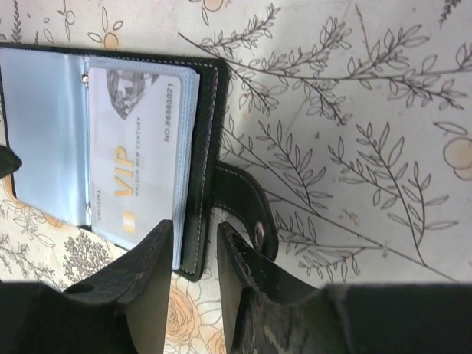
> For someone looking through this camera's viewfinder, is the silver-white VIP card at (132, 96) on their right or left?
Left
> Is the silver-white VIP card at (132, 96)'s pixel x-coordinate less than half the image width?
Yes
